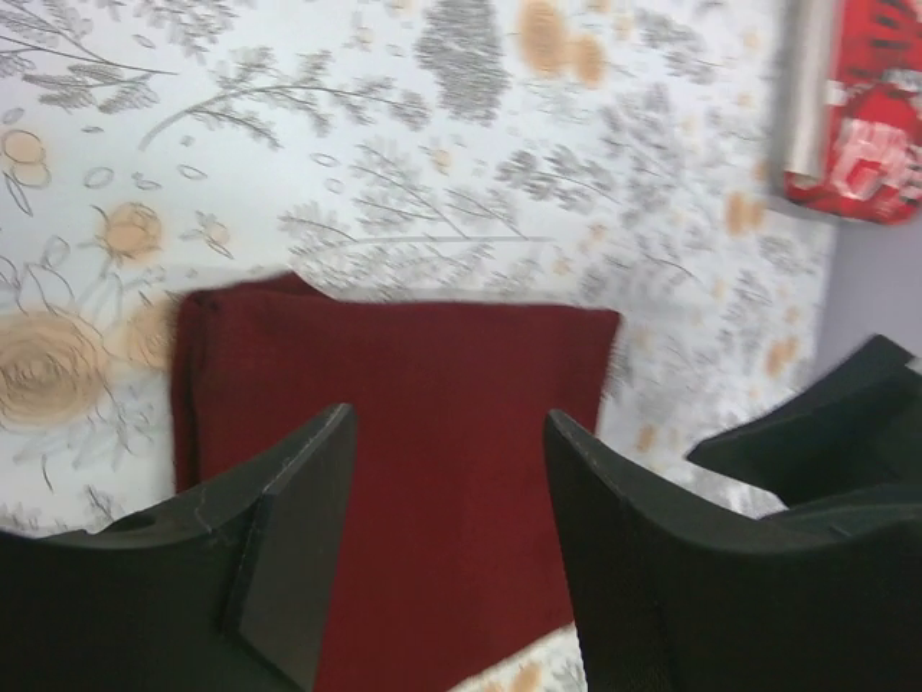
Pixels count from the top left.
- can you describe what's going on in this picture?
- a dark gripper is reaching over a piece of dark red fabric lying on a light surface with a floral print. there's also a blurry bright red item with white markings near the top right corner.
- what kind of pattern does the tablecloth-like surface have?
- it has a botanical print of grey leafy sprigs and orange-tan flowers on a white background.
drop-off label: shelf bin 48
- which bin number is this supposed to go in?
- it's supposed to go in bin 48.
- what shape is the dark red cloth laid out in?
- it looks roughly rectangular, with a fairly straight top edge.
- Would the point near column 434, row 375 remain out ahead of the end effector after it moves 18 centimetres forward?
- no
